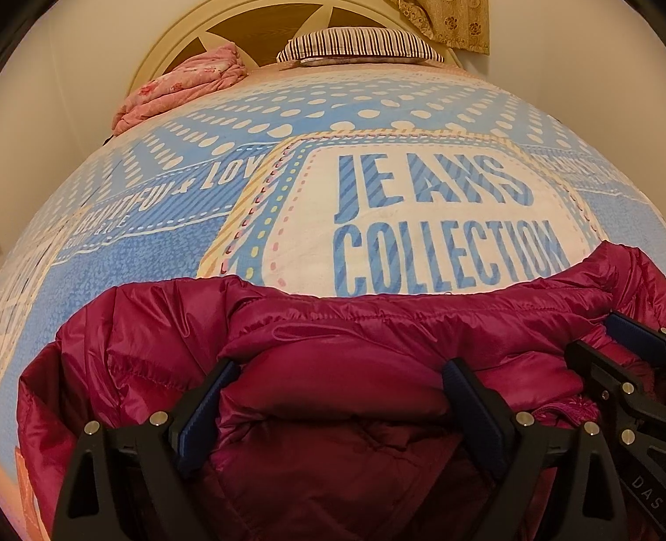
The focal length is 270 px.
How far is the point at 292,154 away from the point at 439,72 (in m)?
0.768

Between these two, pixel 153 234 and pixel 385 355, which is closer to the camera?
pixel 385 355

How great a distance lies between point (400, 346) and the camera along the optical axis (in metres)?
0.095

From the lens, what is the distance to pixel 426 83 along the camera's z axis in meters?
0.482

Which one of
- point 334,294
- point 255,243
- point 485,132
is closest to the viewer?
point 334,294

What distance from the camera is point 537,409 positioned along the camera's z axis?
0.245 ft

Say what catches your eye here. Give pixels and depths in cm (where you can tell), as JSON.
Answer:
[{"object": "striped pillow", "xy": [359, 45]}, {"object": "pink folded quilt", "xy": [183, 85], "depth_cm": 67.9}, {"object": "cream headboard", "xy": [196, 23]}, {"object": "magenta puffer jacket", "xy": [381, 330], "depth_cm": 9.5}]

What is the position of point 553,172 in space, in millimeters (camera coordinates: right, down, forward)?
(240, -113, 210)

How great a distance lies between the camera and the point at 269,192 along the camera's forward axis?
196 millimetres

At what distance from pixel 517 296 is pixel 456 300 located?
1.27 inches

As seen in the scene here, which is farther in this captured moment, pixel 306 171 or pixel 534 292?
pixel 306 171

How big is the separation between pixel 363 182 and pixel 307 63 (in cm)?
91.2

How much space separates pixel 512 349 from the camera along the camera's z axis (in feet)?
0.299

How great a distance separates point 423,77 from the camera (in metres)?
0.537

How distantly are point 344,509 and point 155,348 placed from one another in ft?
0.307

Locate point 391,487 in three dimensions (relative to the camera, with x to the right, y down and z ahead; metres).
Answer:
(0.017, 0.065, 0.061)

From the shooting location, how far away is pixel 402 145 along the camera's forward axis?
0.786 feet

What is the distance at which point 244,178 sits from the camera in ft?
0.712
